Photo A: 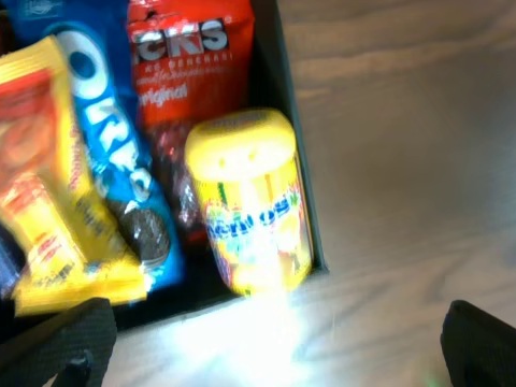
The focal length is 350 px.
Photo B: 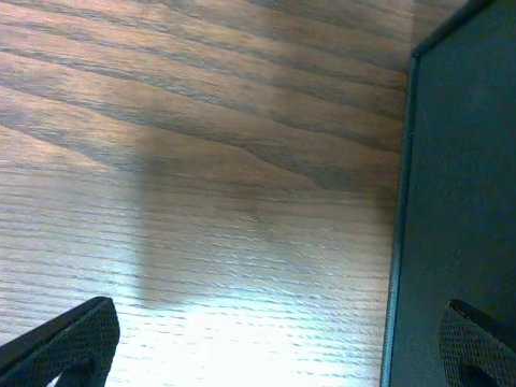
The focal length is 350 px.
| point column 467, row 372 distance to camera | 81 mm |
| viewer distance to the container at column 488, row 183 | 95 mm |
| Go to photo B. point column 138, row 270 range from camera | 145 mm |
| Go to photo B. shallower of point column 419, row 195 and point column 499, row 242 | Point column 499, row 242 |
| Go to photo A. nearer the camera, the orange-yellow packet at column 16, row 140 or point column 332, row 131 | The orange-yellow packet at column 16, row 140 |
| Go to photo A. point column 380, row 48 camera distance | 250 mm |
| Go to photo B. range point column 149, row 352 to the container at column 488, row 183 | 139 mm |
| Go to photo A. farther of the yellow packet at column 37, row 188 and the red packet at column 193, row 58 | The red packet |
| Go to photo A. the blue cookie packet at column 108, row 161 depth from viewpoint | 174 mm |
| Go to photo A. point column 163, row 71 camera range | 193 mm |
